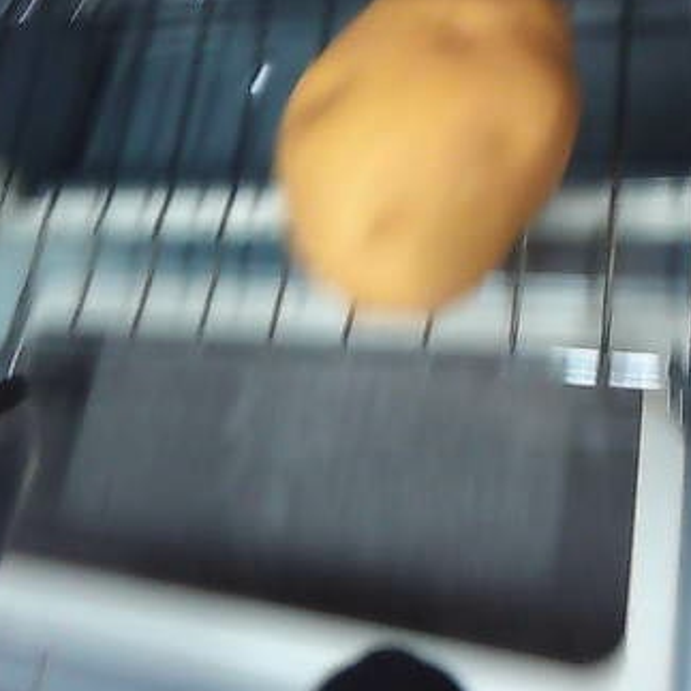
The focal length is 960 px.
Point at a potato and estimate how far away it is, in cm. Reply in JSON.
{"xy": [426, 133], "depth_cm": 19.5}
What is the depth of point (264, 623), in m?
0.312
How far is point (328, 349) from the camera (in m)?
0.343
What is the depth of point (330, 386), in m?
0.337
